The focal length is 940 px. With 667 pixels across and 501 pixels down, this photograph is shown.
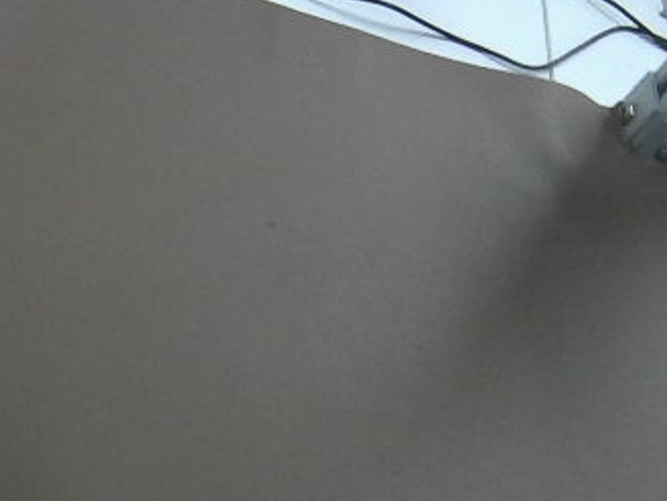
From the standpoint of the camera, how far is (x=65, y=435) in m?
0.27

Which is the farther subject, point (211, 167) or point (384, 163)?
point (384, 163)

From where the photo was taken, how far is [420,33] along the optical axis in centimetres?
63.2

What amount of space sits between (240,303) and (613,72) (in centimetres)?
44.2

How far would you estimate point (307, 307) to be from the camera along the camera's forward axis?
332 mm

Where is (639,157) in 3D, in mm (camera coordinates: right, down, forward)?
(136, -41, 445)

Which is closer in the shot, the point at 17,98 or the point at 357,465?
the point at 357,465

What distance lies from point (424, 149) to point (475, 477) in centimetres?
14.5

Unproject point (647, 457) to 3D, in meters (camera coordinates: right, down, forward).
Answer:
(0.112, 0.074, 0.348)

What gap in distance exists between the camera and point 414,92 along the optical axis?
0.42m

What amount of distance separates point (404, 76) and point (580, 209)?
9.4 centimetres

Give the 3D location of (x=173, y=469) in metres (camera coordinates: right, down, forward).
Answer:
(-0.048, 0.066, 0.277)

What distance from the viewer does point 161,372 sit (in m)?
0.29

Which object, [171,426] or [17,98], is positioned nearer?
[171,426]

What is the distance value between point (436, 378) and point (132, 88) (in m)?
0.16

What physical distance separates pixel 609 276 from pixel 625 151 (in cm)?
7.7

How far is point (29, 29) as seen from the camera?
14.18 inches

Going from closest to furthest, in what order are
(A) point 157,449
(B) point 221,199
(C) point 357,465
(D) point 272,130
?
(A) point 157,449
(C) point 357,465
(B) point 221,199
(D) point 272,130

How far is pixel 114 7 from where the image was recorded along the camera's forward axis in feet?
1.26

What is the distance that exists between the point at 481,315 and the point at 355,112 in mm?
102

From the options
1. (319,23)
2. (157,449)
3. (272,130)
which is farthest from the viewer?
(319,23)

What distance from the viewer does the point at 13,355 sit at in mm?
280

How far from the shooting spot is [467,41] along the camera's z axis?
0.64m
